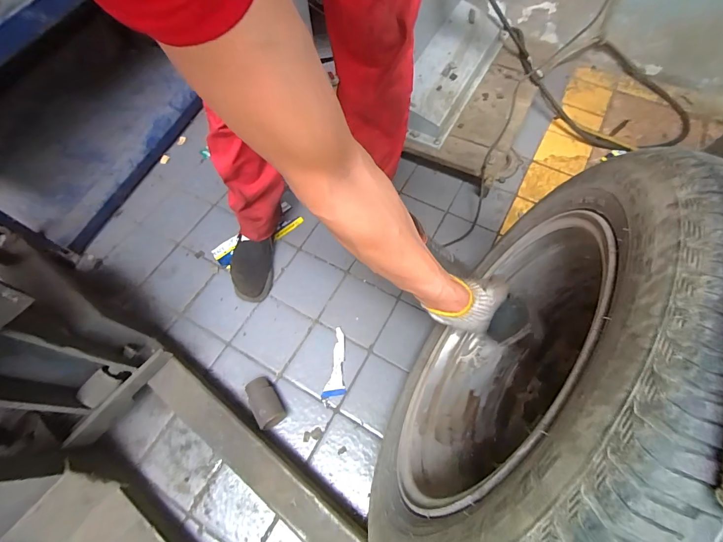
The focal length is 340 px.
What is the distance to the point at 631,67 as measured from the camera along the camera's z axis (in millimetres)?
1232

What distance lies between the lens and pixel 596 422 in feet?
0.685

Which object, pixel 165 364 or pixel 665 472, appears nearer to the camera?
pixel 665 472

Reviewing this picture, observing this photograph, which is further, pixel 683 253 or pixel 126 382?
pixel 126 382

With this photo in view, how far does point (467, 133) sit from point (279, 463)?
981 mm

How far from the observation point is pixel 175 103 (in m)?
1.179

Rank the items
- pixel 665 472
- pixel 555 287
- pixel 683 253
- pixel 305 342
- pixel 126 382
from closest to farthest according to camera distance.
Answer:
pixel 665 472, pixel 683 253, pixel 555 287, pixel 126 382, pixel 305 342

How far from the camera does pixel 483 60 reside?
3.654 feet

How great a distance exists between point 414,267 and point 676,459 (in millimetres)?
264

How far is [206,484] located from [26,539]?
26.7cm

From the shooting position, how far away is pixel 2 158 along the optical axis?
3.252 ft

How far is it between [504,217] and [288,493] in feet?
2.838

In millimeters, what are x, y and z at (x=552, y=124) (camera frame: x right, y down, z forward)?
(637, -488, 1141)

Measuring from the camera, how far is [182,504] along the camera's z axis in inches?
26.89

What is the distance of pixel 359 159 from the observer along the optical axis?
0.340 meters

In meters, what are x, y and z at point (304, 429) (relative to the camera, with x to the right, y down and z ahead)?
(-0.124, 0.343, 0.740)

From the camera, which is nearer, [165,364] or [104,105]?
[165,364]

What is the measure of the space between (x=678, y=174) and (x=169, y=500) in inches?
36.76

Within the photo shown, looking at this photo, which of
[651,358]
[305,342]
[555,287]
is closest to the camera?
[651,358]

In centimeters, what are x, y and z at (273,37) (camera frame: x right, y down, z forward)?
(-5.5, -14.5, 21.3)

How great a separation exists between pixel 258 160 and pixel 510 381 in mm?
699

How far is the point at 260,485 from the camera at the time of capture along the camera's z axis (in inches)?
24.66

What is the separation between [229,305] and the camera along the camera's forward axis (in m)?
0.871
